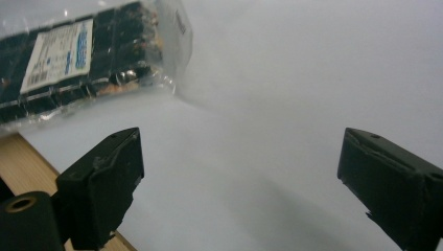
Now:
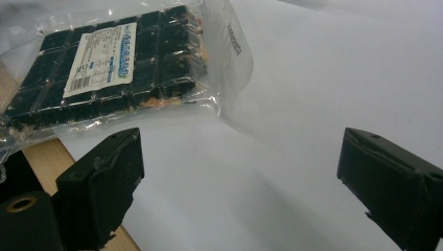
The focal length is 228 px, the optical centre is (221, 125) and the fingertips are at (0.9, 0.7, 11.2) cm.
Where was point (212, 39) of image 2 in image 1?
[166, 28]
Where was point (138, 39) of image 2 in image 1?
[95, 33]
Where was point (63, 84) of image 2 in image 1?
[20, 80]
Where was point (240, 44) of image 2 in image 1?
[185, 24]
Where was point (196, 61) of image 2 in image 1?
[151, 48]
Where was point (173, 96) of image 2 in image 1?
[131, 80]
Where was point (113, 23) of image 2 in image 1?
[69, 22]
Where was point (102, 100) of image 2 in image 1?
[61, 92]
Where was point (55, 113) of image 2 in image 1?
[14, 108]
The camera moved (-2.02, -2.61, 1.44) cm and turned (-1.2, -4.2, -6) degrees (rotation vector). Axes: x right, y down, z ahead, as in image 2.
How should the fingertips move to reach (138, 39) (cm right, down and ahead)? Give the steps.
Match in image 1: (95, 33)
Lens distortion: small
Without the rotation = (95, 33) rotated by (1.2, 4.2, 6) degrees = (125, 19)
Parallax in y = 19 - 39 = -20 px
Pixels from centre = 19 - 125 = -106 px
Depth = (focal length · move down - pixels from centre · move ahead) / parallax = (228 · (-2.61) - (-106) · 1.44) / (-20) = (-595.08 - (-152.64)) / (-20) = -442.44 / (-20) = 22.1 cm
Right of the camera = (x - centre x) · depth / focal length = (138 - 221) · 22.1 / 228 = -8.0 cm
Down from the camera = (y - centre y) · depth / focal length = (39 - 125) · 22.1 / 228 = -8.3 cm
Offset = (right, down, depth) - fingertips = (-8.0, -8.3, 22.1) - (0.9, 0.7, 11.2) = (-8.9, -9.0, 10.9) cm
Would closing now pinch that exact spot? no
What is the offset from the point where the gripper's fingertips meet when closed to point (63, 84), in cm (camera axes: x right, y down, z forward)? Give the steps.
Match in image 1: (20, 80)
Lens distortion: small
Without the rotation = (20, 80) rotated by (1.2, 4.2, 6) degrees = (53, 59)
Parallax in y = 59 - 84 = -25 px
Pixels from centre = 59 - 125 = -66 px
Depth = (focal length · move down - pixels from centre · move ahead) / parallax = (228 · (-2.61) - (-66) · 1.44) / (-25) = (-595.08 - (-95.04)) / (-25) = -500.04 / (-25) = 20.0 cm
Right of the camera = (x - centre x) · depth / focal length = (63 - 221) · 20.0 / 228 = -13.9 cm
Down from the camera = (y - centre y) · depth / focal length = (84 - 125) · 20.0 / 228 = -3.6 cm
Offset = (right, down, depth) - fingertips = (-13.9, -3.6, 20.0) - (0.9, 0.7, 11.2) = (-14.8, -4.3, 8.8) cm
Would closing now pinch that exact spot? no
